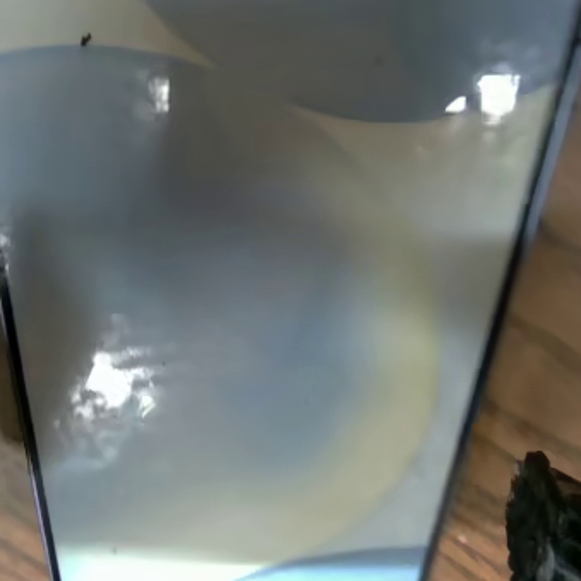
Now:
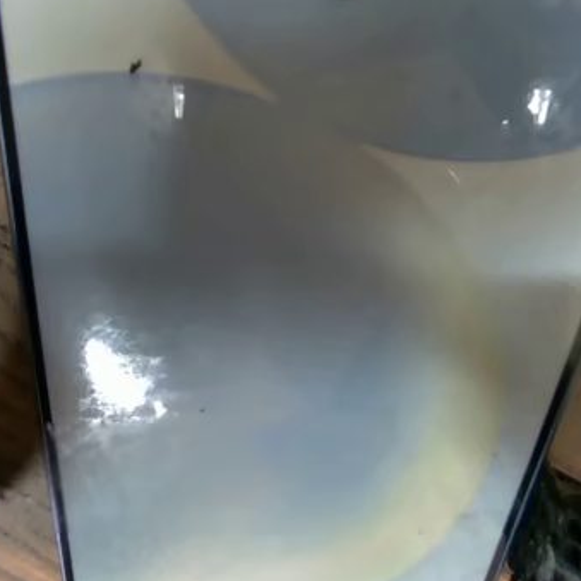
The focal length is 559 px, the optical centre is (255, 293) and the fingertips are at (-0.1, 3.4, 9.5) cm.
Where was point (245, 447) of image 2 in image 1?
[206, 398]
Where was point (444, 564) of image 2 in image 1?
[399, 506]
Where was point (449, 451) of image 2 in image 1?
[396, 399]
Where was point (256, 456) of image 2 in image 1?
[217, 407]
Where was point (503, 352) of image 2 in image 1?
[436, 306]
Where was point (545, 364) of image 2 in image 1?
[474, 316]
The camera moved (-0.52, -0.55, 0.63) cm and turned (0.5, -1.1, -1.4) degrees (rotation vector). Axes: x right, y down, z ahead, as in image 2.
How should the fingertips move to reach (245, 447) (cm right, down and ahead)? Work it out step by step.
Same point in image 1: (206, 398)
Lens distortion: small
Without the rotation = (206, 398) rotated by (-0.5, 1.1, 1.4) degrees = (214, 402)
Parallax in y = 402 - 447 = -45 px
Pixels from centre = 402 - 293 = 109 px
Depth = (focal length × move down - pixels from centre × move ahead) / parallax = (559 × (-0.55) - 109 × 0.63) / (-45) = (-307.45 - 68.67) / (-45) = -376.12 / (-45) = 8.4 cm
Right of the camera = (x - centre x) × depth / focal length = (245 - 255) × 8.4 / 559 = -0.2 cm
Down from the camera = (y - centre y) × depth / focal length = (447 - 293) × 8.4 / 559 = 2.3 cm
From the fingertips = (right, down, depth) - fingertips = (-0.2, 2.3, 8.4) - (-0.1, 3.4, 9.5) = (-0.1, -1.1, -1.1) cm
Between the fingers? maybe
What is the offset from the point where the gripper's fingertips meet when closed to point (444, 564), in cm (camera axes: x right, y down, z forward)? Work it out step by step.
Same point in image 1: (399, 506)
Lens distortion: small
Without the rotation = (399, 506) rotated by (-0.5, 1.1, 1.4) degrees = (406, 516)
Parallax in y = 516 - 564 = -48 px
Pixels from centre = 516 - 293 = 223 px
Depth = (focal length × move down - pixels from centre × move ahead) / parallax = (559 × (-0.55) - 223 × 0.63) / (-48) = (-307.45 - 140.49) / (-48) = -447.94 / (-48) = 9.3 cm
Right of the camera = (x - centre x) × depth / focal length = (444 - 255) × 9.3 / 559 = 3.1 cm
Down from the camera = (y - centre y) × depth / focal length = (564 - 293) × 9.3 / 559 = 4.5 cm
From the fingertips = (right, down, depth) - fingertips = (3.1, 4.5, 9.3) - (-0.1, 3.4, 9.5) = (3.2, 1.1, -0.2) cm
Between the fingers? maybe
